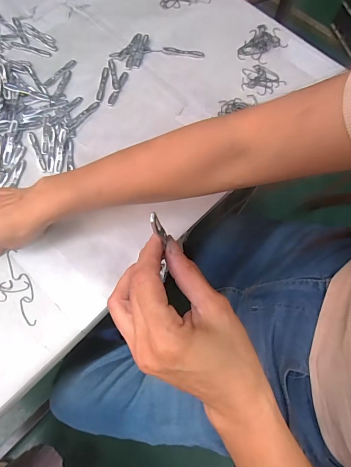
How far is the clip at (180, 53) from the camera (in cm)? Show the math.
Edge pixels: (161, 50), (205, 55)
Actual span ≈ 7.3 cm
Apparent span = √((205 - 161)² + (55 - 50)²) = 44 px
Focal length ≈ 310 px
Distance = focal length · actual span / apparent span = 310 · 7.3 / 44 = 51.4 cm
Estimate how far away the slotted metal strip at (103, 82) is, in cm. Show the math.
Edge pixels: (107, 67), (98, 101)
Actual span ≈ 5.6 cm
Apparent span = √((107 - 98)² + (101 - 67)²) = 35 px
Distance = focal length · actual span / apparent span = 310 · 5.6 / 35 = 49.6 cm
